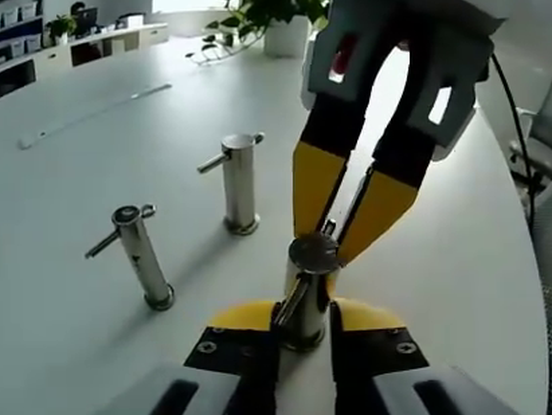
Is the pin at (309, 277) in excess of 20 centimetres from the lens? Format: JSON
=> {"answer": false}
Camera-to-spot at (387, 364) range in cm? Format: JSON
=> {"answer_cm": 6.7}
How much more distant than the spot at (407, 122) is the spot at (250, 167) in cm? Format: JSON
=> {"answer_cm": 6.5}
